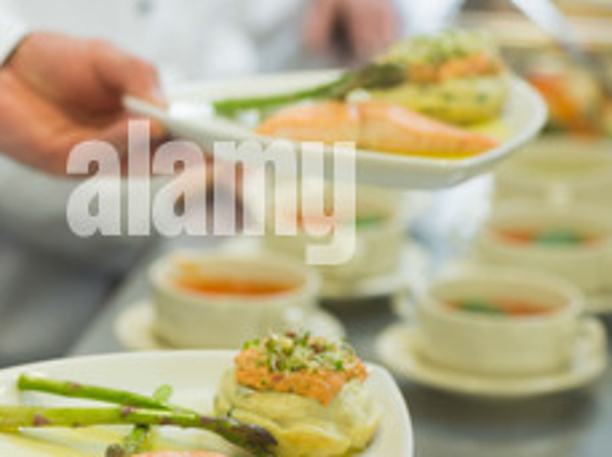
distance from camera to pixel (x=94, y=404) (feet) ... 5
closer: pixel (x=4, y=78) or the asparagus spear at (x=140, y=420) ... asparagus spear at (x=140, y=420)
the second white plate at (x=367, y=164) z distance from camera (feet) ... 6
